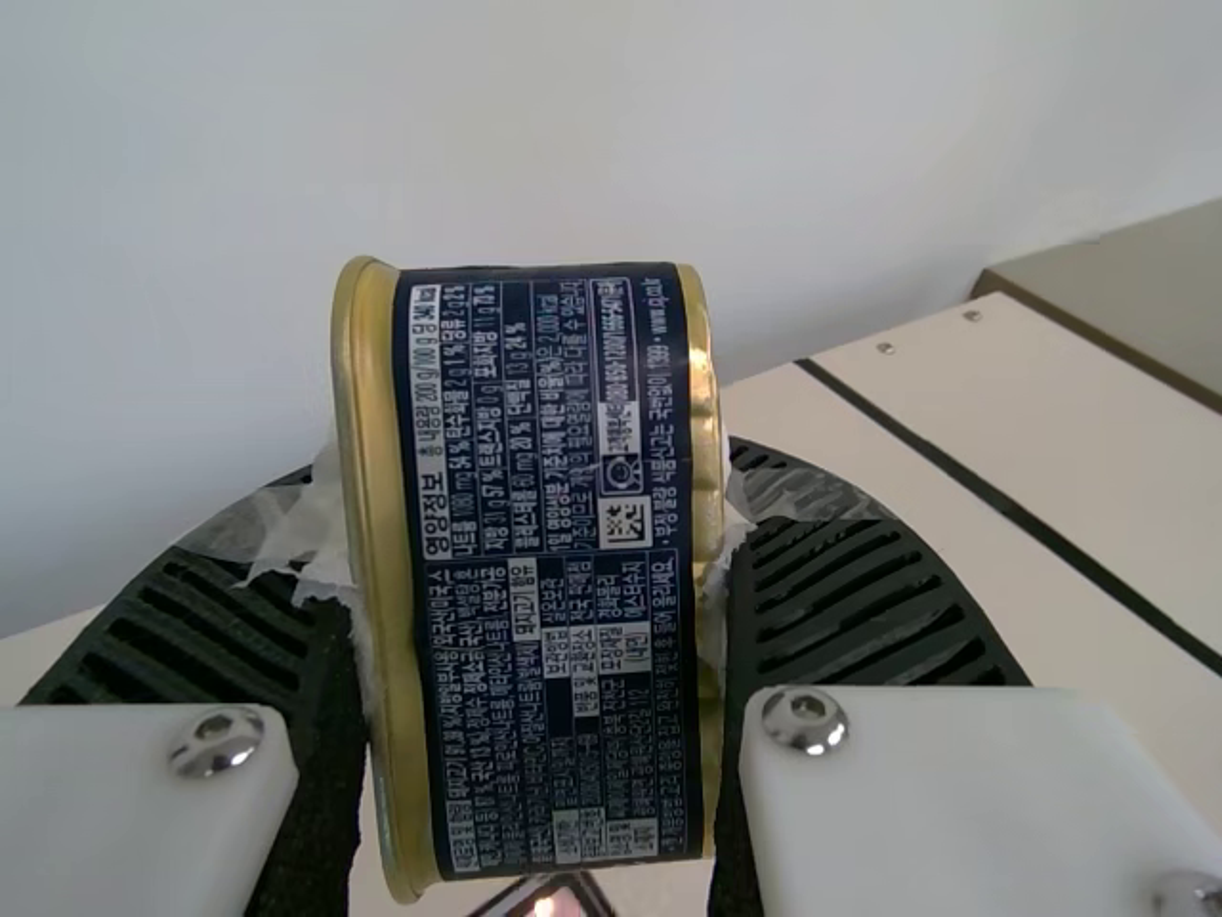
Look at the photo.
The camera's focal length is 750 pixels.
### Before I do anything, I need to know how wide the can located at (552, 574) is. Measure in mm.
46 mm

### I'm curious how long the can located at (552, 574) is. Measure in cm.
8.2 cm

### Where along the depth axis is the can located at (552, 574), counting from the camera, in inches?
3.8 in

